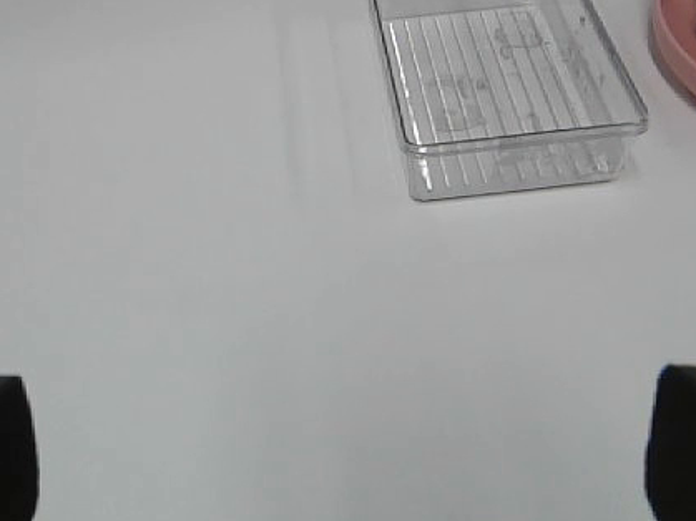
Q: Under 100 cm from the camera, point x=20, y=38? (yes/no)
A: yes
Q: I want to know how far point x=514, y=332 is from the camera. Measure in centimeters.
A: 41.5 cm
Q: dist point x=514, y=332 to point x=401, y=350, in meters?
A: 0.058 m
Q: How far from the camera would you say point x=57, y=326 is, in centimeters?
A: 42.5 cm
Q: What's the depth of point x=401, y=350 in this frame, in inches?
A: 16.1 in
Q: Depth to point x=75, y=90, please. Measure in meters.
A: 0.536 m
